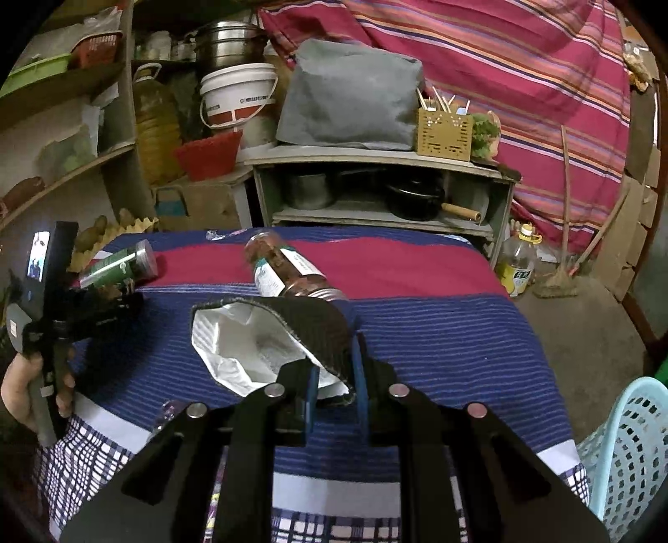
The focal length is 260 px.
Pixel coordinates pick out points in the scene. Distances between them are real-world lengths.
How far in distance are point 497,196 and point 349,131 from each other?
0.467 m

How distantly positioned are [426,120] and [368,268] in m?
0.524

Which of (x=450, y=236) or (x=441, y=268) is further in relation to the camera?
(x=450, y=236)

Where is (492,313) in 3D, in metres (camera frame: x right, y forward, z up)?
(0.156, 0.220, -0.039)

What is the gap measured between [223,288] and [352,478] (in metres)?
0.242

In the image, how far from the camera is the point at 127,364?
0.628 ft

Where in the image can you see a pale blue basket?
(626,451)

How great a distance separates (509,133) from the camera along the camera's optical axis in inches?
30.55

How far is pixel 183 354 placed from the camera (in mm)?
208

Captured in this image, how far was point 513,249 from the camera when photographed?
83.9 cm

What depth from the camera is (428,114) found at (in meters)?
0.549

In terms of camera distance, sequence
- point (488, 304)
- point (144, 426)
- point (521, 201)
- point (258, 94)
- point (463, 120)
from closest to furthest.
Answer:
point (144, 426) < point (488, 304) < point (463, 120) < point (258, 94) < point (521, 201)

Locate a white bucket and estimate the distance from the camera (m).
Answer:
(238, 96), 0.682 m

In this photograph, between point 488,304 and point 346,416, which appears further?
point 488,304

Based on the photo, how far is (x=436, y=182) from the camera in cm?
72.4

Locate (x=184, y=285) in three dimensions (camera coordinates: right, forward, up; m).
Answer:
(-0.195, 0.292, -0.014)

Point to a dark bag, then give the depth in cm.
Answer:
[317,330], 11.1 cm

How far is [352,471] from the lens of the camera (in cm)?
12.9

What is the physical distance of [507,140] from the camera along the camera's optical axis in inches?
31.45

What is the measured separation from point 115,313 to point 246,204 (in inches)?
21.71
